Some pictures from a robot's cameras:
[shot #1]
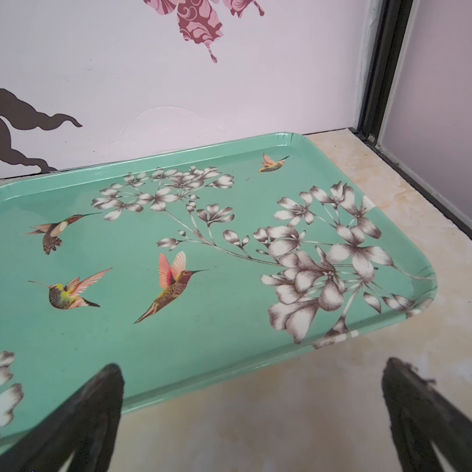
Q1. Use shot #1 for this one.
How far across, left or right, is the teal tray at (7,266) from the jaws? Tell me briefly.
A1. Best guess: 23.8 cm to the left.

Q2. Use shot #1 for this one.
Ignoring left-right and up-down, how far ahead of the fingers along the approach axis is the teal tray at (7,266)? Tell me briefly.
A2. Around 15.6 cm forward.

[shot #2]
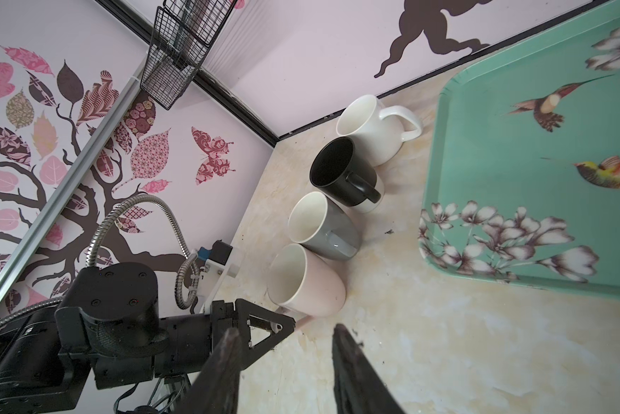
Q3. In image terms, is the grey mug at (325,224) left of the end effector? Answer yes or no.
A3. No.

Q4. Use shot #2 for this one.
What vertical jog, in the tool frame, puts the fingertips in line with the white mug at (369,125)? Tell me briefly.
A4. Target offset 2.0 cm up.

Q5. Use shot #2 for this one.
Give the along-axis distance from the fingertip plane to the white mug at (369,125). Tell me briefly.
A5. 32.4 cm.

